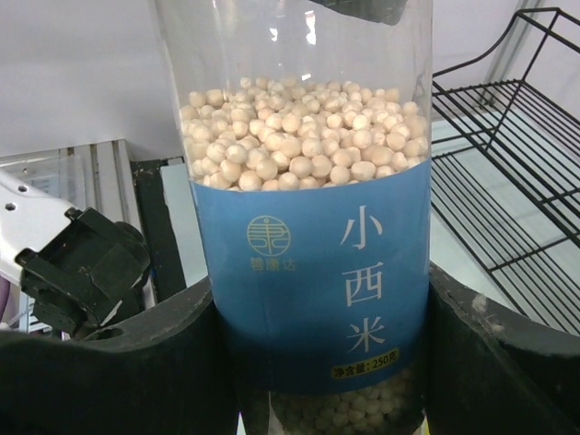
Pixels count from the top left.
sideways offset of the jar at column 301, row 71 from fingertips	left by 5 mm
